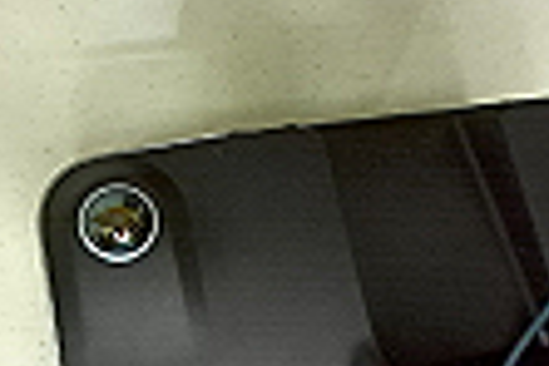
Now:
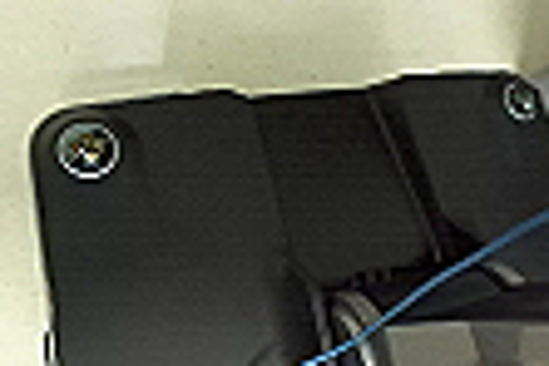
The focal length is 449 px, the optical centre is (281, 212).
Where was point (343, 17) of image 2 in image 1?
[399, 2]
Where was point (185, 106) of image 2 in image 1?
[242, 149]
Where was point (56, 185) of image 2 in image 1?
[76, 267]
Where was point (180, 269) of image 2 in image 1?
out of view
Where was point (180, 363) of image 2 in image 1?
out of view
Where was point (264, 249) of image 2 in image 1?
[346, 348]
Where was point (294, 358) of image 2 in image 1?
out of view
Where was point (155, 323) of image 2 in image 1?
out of view
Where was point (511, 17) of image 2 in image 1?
out of view
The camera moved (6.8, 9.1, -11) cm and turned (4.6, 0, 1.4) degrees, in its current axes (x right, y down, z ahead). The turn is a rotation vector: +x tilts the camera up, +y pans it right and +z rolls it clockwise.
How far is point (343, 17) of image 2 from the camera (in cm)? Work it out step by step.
Same point in image 1: (399, 2)
Lens distortion: small
Without the rotation = (399, 2) rotated by (-4.6, 0, -1.4) degrees = (390, 42)
Parallax in x = 390 - 343 = 47 px
Pixels from centre = 390 - 281 = 109 px
Depth = (focal length * move right - pixels from centre * move ahead) / parallax = (449 * 6.8 - 109 * (-11)) / 47 = (3053.2 - (-1199)) / 47 = 4252.2 / 47 = 90.5 cm
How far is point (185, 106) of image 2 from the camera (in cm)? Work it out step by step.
Same point in image 1: (242, 149)
Lens distortion: small
Without the rotation = (242, 149) rotated by (-4.6, 0, -1.4) degrees = (241, 186)
Parallax in y = 186 - 106 = 80 px
Pixels from centre = 186 - 212 = -26 px
Depth = (focal length * move down - pixels from centre * move ahead) / parallax = (449 * 9.1 - (-26) * (-11)) / 80 = (4085.9 - 286) / 80 = 3799.9 / 80 = 47.5 cm
